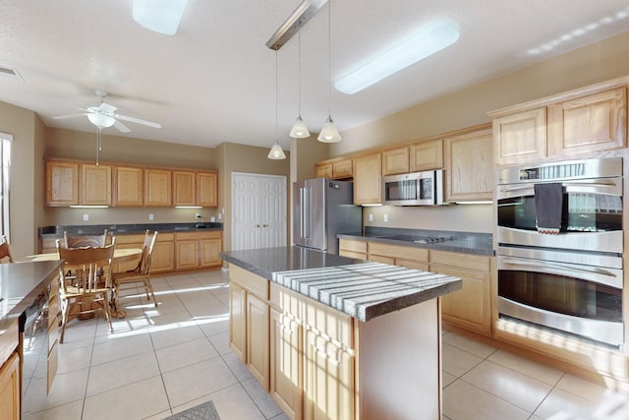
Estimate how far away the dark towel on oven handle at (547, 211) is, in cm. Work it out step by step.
Edge pixels: (548, 182), (548, 234)
True size ≈ 39.8 cm
Size in the image = 234 - 182 = 52 px
Focal length ≈ 270 px
Depth = focal length * true size / size in the image = 270 * 39.8 / 52 = 206.7 cm
